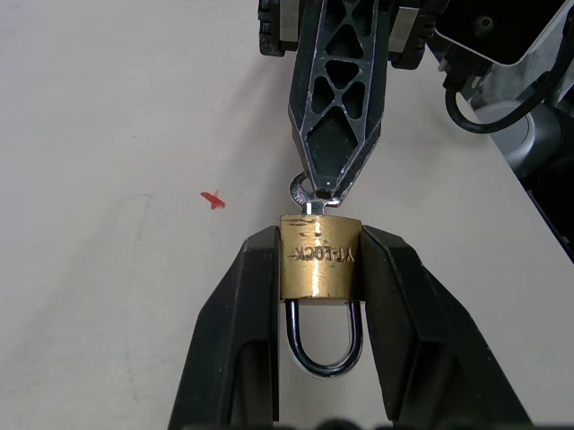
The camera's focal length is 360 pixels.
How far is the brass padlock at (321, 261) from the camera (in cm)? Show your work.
Physical size ~ 2.2 cm
Edge pixels: (320, 215), (322, 302)
Apparent size = sqrt((322 - 320)**2 + (302 - 215)**2) = 87 px
Distance = focal length * physical size / apparent size = 360 * 2.2 / 87 = 9.1 cm
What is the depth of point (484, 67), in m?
0.153
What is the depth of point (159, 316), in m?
0.161
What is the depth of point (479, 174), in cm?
19.6
